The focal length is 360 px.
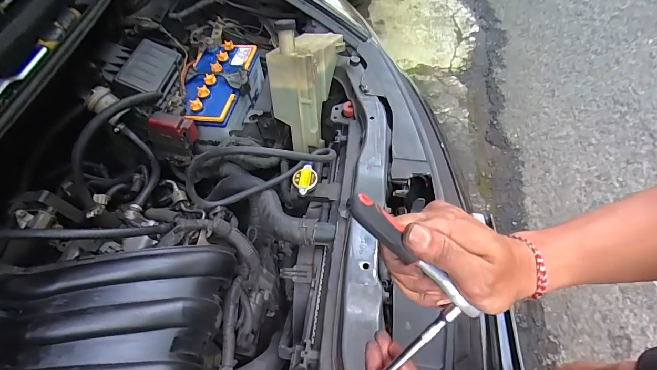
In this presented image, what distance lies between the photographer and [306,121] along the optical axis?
0.71 metres

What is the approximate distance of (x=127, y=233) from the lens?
51.4 centimetres

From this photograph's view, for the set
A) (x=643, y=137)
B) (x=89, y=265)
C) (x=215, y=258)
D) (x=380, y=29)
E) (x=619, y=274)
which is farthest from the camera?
(x=380, y=29)

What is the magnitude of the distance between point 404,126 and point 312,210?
0.23m

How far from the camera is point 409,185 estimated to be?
589 mm

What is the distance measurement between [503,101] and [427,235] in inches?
69.53

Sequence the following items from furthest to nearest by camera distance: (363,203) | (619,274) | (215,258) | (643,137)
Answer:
(643,137) → (215,258) → (619,274) → (363,203)

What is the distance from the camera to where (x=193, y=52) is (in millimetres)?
820

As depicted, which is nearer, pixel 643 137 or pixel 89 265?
pixel 89 265

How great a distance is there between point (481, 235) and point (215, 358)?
0.62 m

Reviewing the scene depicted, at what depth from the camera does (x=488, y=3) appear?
2.33 metres

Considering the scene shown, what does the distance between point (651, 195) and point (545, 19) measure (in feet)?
7.45

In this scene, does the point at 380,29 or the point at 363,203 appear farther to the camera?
the point at 380,29

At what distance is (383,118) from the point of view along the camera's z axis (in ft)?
2.15

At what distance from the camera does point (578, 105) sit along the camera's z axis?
5.413 feet

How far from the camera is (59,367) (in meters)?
0.41

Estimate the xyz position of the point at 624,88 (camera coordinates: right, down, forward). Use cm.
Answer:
(139.4, -45.6, 169.4)

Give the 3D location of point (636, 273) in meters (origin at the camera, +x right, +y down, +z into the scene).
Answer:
(0.243, 0.070, 0.284)

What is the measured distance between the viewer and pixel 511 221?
4.395 ft

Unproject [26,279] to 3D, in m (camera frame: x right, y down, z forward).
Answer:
(-0.379, 0.118, 0.452)

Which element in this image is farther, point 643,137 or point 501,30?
point 501,30

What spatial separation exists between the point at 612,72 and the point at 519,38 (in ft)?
1.64

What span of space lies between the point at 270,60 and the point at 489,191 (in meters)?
1.10
